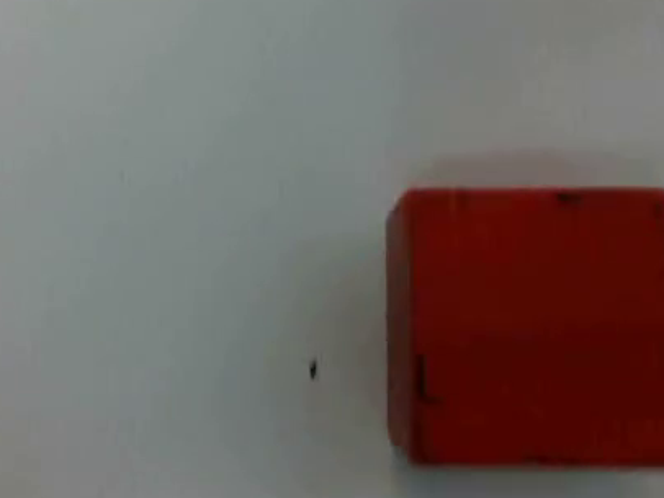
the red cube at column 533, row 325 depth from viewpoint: 17.7 cm
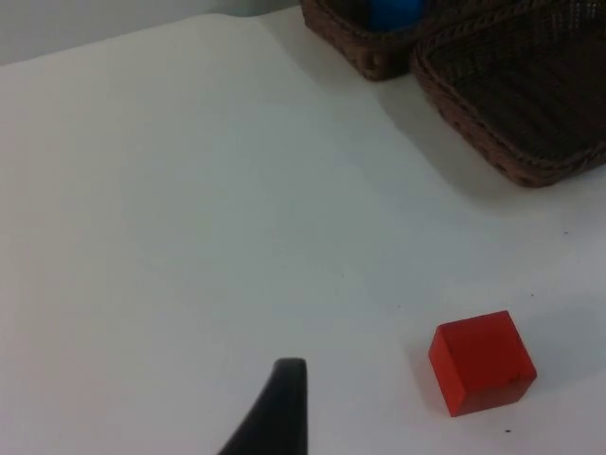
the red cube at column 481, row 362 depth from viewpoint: 37.5 cm
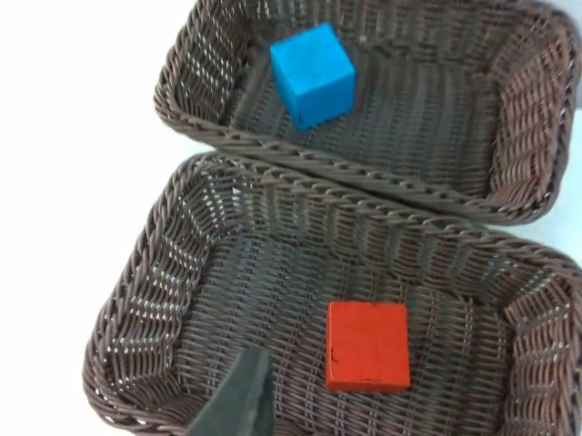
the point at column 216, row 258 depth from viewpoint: 41.8 cm
